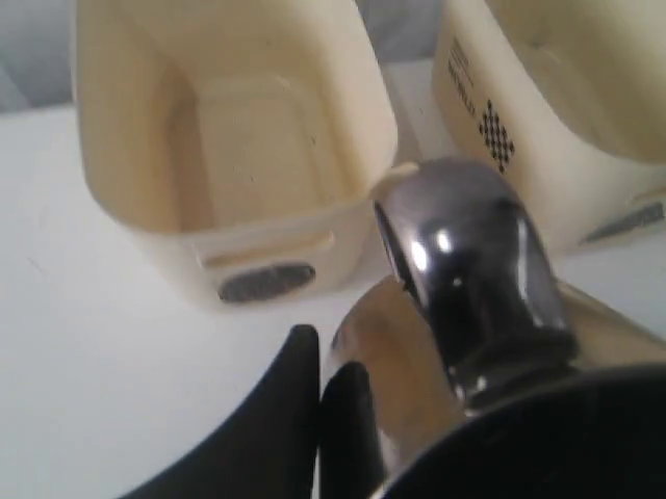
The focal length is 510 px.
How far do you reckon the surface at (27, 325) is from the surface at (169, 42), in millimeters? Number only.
263
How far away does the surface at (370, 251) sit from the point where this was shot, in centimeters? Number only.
42.3
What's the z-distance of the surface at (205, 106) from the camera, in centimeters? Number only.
48.7
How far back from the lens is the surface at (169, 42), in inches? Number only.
18.1
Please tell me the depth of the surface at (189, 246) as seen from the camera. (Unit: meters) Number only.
0.274
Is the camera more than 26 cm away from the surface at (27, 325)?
yep
